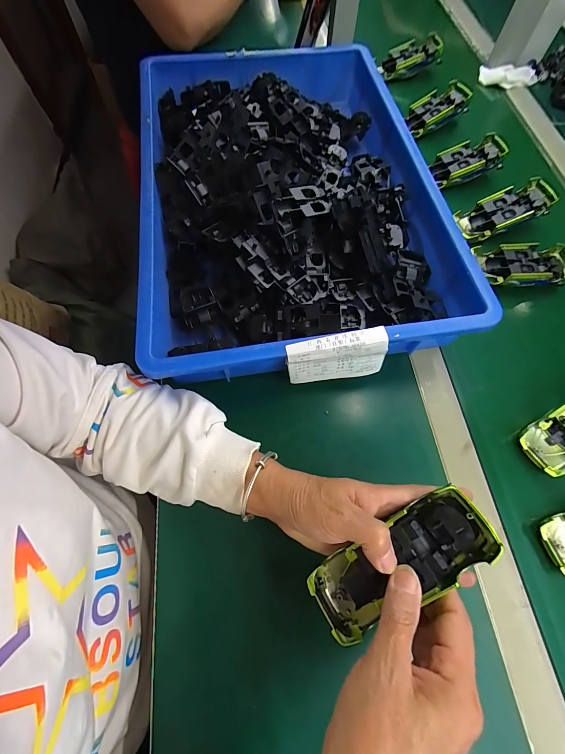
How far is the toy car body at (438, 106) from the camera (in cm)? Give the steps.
Opposite edges: (408, 127), (469, 88)
Actual span ≈ 13.3 cm
Span in pixels = sqrt((469 - 408)^2 + (127 - 88)^2) = 72 px
Focal length ≈ 320 px
Depth = focal length * actual span / span in pixels = 320 * 13.3 / 72 = 59.1 cm
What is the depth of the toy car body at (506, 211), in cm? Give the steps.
Opposite edges: (460, 231), (554, 190)
Actual span ≈ 15.1 cm
Span in pixels = sqrt((554 - 460)^2 + (231 - 190)^2) = 103 px
Depth = focal length * actual span / span in pixels = 320 * 15.1 / 103 = 46.9 cm
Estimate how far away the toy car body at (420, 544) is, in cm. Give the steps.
Opposite edges: (324, 618), (483, 516)
Actual span ≈ 13.7 cm
Span in pixels = sqrt((483 - 324)^2 + (618 - 516)^2) = 189 px
Depth = focal length * actual span / span in pixels = 320 * 13.7 / 189 = 23.2 cm
